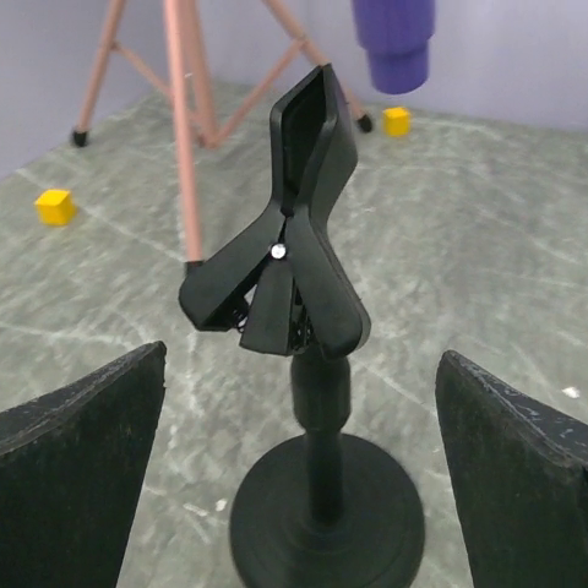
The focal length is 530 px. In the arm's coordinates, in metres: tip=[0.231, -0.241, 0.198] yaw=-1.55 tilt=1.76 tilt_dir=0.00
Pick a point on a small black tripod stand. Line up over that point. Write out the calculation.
Small black tripod stand: at (327, 508)
Spot straight below the gripper: (299, 359)
Error right in the picture ≈ 0.000 m
Error up in the picture ≈ 0.037 m (measured parallel to the ground, though from here the point appears below the landing spot)
Picture right, in the arm's axes = (cos(yaw), sin(yaw)) = (cos(-1.55), sin(-1.55)) = (0.021, -1.000)
Picture up, in the arm's axes = (-sin(yaw), cos(yaw)) = (1.000, 0.021)
Move = error right × picture right + error up × picture up = 0.000 × (0.021, -1.000) + 0.037 × (1.000, 0.021) = (0.037, 0.001) m
Target = tip + move = (0.231, -0.241) + (0.037, 0.001) = (0.268, -0.240) m
Distance to move = √(0.037² + 0.001²) = 0.037 m
Lined up before the move (within 0.02 m)? 0.037 ≥ 0.02, so no
